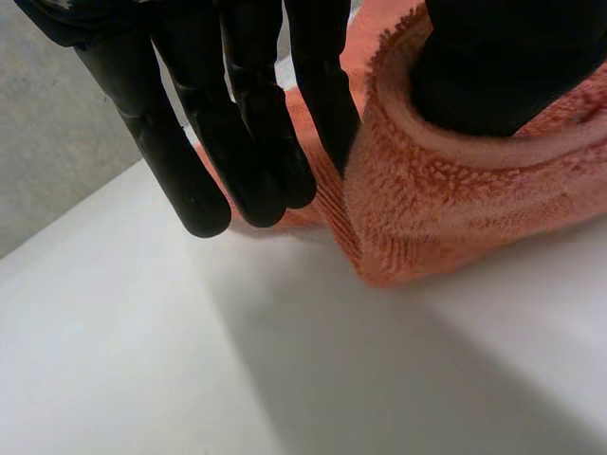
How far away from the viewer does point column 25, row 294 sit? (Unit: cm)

38.0cm

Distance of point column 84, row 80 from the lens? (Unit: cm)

54.2cm

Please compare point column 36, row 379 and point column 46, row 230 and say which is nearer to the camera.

point column 36, row 379

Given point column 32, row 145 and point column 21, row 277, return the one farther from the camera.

point column 32, row 145

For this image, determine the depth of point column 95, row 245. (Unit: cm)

37.9cm

